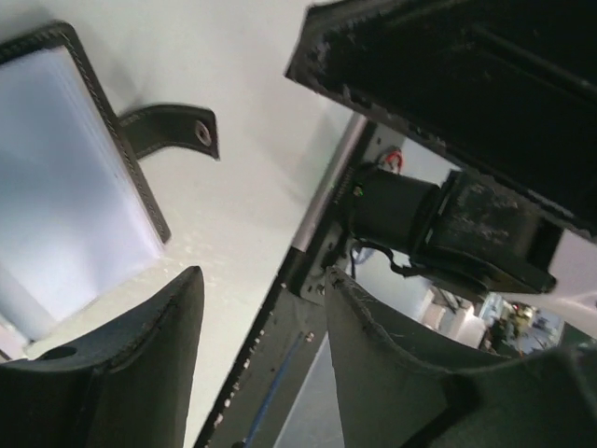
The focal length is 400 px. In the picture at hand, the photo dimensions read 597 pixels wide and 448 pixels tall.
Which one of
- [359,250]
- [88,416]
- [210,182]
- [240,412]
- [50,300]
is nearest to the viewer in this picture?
[88,416]

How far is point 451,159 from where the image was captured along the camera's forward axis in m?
0.089

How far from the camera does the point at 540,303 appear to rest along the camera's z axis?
278 millimetres

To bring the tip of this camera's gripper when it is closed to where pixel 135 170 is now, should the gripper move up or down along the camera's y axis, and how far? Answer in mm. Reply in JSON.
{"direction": "up", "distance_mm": 42}

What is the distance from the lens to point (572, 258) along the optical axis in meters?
0.277

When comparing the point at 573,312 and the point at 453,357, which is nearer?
the point at 453,357

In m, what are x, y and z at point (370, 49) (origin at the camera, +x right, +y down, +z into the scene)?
(0.014, -0.034, 0.080)

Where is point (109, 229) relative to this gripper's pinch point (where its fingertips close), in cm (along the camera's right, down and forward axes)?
(-7.0, -1.6, 2.2)

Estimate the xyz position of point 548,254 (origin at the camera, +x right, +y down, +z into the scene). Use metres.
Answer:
(0.162, 0.020, 0.273)

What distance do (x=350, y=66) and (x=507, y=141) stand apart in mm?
37

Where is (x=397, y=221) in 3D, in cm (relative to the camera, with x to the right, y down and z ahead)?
(7.5, -0.2, 31.3)

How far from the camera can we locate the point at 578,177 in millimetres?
90

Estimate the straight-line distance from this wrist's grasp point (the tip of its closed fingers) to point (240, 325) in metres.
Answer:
0.152

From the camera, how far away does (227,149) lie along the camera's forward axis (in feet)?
0.718

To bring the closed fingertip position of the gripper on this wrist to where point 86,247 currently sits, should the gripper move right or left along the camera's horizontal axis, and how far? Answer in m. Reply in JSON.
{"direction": "left", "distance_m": 0.077}

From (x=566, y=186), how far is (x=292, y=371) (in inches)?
12.89

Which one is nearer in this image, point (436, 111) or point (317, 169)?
point (436, 111)

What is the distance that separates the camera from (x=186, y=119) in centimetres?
16.0

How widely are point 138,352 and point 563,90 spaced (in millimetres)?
96

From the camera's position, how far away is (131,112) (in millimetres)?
164

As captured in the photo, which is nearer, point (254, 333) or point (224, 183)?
point (224, 183)

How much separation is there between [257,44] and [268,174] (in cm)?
7.8

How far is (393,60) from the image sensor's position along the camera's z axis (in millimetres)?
81

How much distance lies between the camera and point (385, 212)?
318mm

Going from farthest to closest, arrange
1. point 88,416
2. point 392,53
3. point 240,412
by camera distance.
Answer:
point 240,412
point 392,53
point 88,416

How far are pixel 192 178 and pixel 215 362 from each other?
0.141 m
